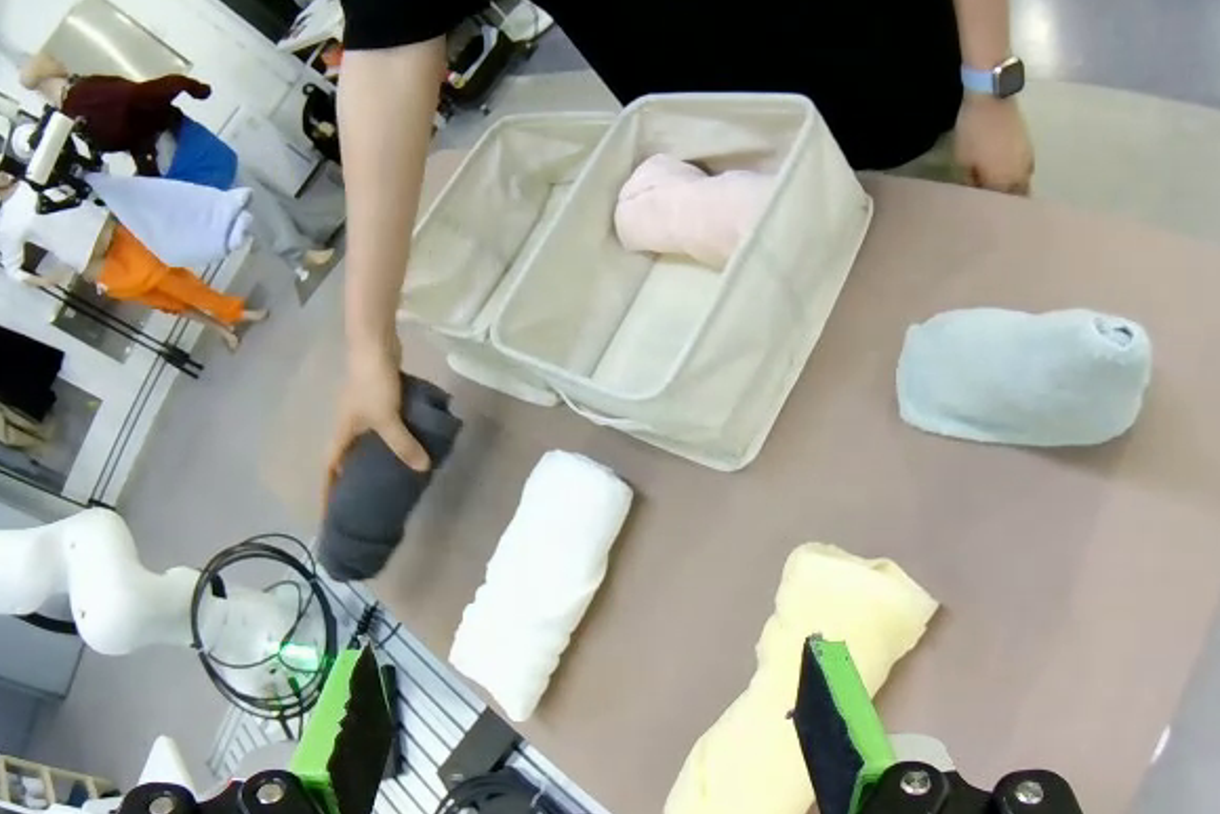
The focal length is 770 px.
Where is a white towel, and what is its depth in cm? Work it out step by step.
Position in the image: (547, 566)
Edges: (488, 689), (597, 463)
Size in the image = √((597 − 488)² + (689 − 463)²) = 251 px
Physical size ≈ 20.7 cm
Distance = focal length × physical size ÷ size in the image = 770 × 20.7 ÷ 251 = 63.5 cm
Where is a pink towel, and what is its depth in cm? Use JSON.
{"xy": [674, 209], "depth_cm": 66.5}
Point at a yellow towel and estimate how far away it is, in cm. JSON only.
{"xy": [739, 798], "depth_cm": 44.3}
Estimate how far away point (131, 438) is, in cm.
396.6
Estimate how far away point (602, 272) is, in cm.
72.5
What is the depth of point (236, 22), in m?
3.41
